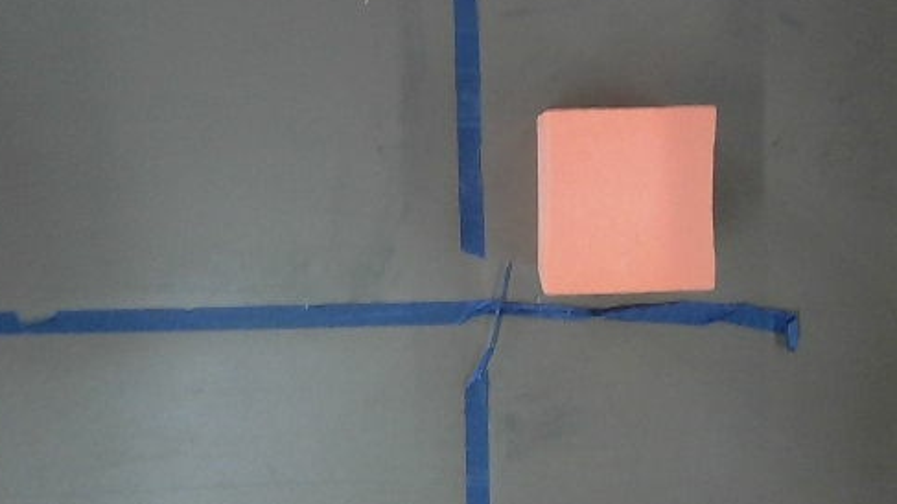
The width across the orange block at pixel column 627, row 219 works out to 5.8 centimeters.
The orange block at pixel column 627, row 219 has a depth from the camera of 28.9 centimeters.
